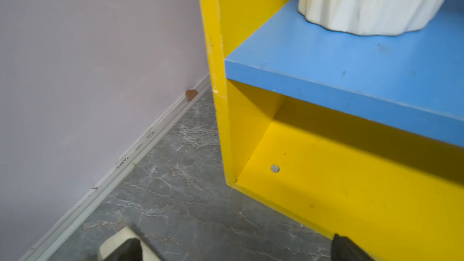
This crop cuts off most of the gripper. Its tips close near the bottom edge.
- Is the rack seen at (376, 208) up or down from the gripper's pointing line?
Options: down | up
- down
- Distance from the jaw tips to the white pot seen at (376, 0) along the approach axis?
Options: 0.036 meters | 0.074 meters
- 0.074 meters
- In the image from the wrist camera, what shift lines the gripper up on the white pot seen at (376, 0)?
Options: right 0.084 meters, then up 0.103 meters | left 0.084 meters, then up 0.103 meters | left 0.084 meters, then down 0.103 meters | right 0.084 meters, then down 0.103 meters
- right 0.084 meters, then up 0.103 meters
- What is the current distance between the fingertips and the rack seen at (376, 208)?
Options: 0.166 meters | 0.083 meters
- 0.166 meters
